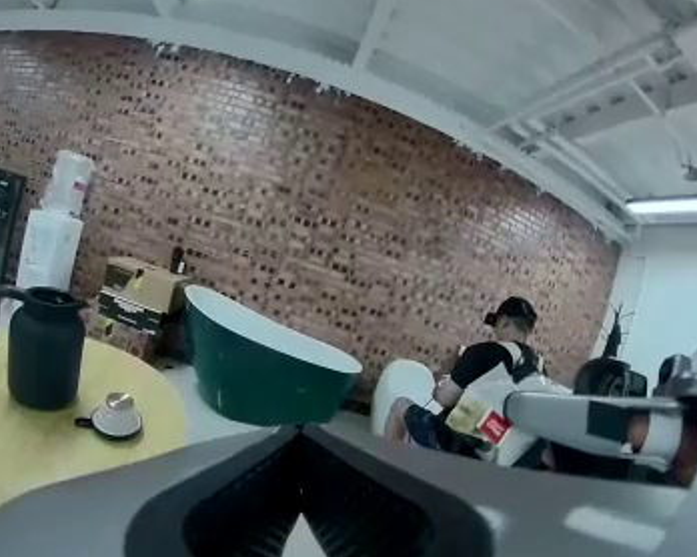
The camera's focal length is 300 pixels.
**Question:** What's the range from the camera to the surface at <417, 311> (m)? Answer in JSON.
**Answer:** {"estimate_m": 2.47}

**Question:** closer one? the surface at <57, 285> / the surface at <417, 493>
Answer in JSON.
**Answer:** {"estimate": "surface at <417, 493>"}

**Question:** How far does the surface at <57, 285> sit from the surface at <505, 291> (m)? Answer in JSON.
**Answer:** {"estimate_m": 3.65}

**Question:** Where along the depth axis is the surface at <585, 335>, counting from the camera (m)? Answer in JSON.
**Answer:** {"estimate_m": 2.92}

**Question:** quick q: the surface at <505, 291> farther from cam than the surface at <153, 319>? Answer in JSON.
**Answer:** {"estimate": true}

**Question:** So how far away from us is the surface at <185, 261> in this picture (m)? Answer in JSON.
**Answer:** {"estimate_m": 2.07}

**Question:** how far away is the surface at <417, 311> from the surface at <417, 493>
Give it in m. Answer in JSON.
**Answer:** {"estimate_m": 2.47}

